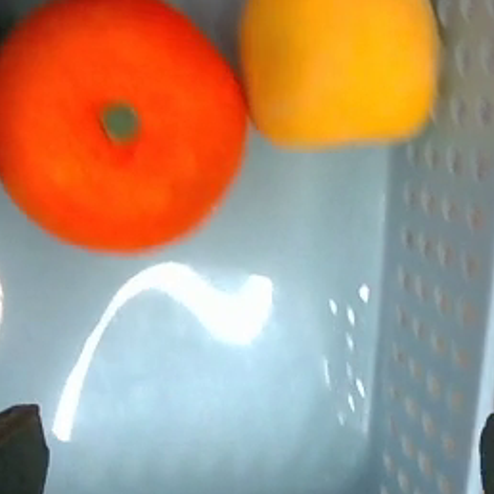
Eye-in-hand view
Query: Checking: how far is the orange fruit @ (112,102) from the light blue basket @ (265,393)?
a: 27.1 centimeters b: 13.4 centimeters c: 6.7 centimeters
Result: b
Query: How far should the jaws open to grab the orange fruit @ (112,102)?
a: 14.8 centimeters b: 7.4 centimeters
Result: b
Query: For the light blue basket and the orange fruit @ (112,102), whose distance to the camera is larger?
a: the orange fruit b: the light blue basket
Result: b
